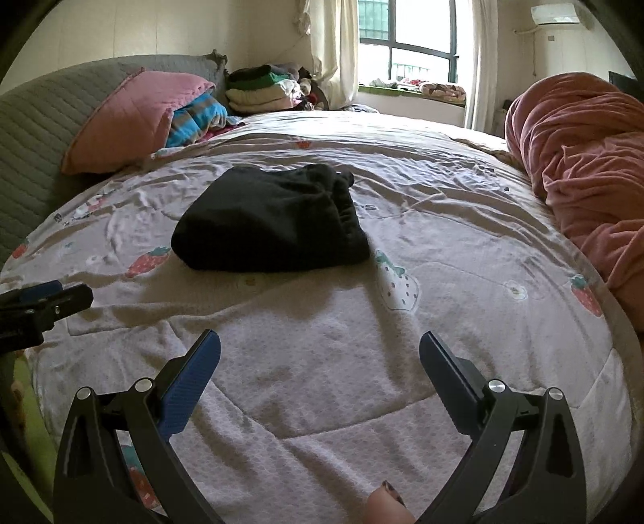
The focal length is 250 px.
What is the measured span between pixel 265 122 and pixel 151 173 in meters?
0.774

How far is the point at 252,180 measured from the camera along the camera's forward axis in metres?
0.319

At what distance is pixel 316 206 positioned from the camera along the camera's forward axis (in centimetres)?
24.1

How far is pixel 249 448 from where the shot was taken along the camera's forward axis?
11.1cm

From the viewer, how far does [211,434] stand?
11.5cm

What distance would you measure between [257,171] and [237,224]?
0.195 meters

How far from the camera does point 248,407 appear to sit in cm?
13.3

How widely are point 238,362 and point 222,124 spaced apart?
1.124m

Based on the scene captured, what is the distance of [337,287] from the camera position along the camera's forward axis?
22.2 centimetres

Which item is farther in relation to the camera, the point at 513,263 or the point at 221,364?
the point at 513,263

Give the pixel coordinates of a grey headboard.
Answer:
[36, 133]

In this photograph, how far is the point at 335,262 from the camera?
24.2 cm

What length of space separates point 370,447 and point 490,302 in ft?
0.560

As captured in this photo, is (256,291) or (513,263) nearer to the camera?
(256,291)

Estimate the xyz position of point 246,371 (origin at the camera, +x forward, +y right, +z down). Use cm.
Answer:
(15.4, -5.1, 7.3)

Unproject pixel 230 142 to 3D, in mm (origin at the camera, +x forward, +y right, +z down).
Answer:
(645, -270, -370)

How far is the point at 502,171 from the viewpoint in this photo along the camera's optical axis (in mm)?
576

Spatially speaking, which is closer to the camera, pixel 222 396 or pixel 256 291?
pixel 222 396
